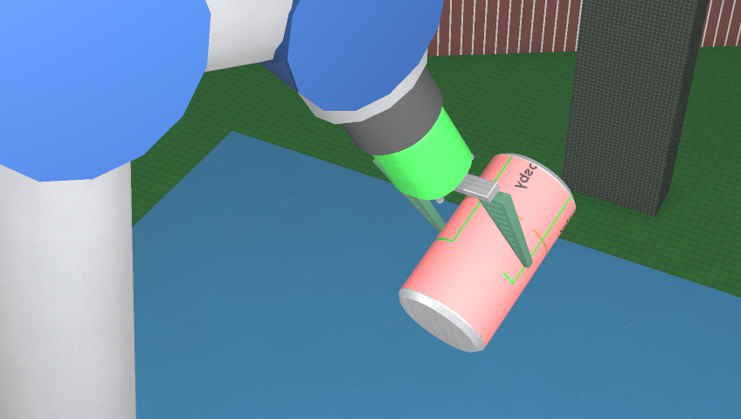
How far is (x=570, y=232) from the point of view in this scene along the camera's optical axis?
2445mm

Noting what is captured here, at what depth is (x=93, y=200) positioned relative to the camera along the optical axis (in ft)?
1.463

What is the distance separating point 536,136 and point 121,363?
227.2 cm

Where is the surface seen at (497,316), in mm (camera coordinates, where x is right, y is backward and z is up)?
(81, -702, -68)

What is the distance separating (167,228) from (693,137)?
68.37 inches

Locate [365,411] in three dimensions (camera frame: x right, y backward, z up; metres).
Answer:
(-0.005, -1.096, -0.200)

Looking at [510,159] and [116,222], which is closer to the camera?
[116,222]

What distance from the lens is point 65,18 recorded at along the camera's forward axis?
1.231ft

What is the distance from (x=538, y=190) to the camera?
0.714 m

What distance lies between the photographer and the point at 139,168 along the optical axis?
8.681ft

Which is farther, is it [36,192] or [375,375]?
[375,375]

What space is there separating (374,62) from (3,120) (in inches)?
8.50

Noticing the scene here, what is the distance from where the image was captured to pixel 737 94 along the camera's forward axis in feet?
9.266

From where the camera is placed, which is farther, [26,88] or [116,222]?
[116,222]

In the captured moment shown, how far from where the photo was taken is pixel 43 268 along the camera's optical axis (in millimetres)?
451

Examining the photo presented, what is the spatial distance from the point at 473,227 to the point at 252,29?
26.8cm

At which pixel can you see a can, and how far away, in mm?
(482, 258), 697 mm

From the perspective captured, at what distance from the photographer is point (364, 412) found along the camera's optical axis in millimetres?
1095
